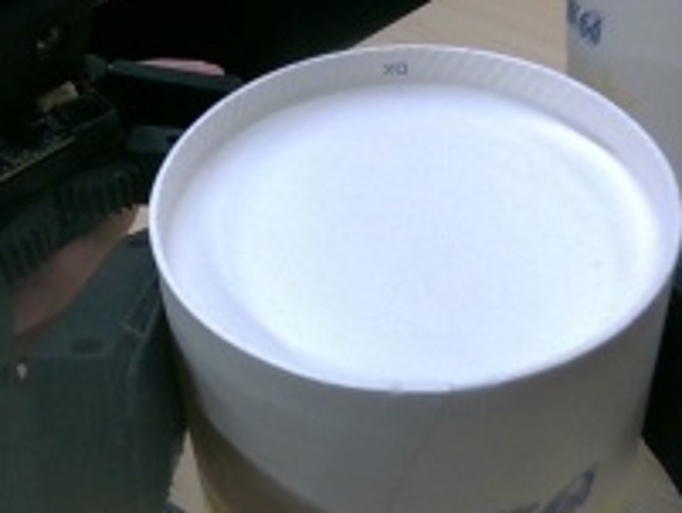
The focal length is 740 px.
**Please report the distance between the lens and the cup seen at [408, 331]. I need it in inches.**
2.8 inches

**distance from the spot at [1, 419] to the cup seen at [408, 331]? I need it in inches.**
1.4 inches

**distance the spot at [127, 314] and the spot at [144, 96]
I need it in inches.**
5.0 inches

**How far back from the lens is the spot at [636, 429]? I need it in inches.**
3.2 inches

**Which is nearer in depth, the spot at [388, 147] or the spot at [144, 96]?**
the spot at [388, 147]

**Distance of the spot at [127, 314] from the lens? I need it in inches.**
3.0 inches

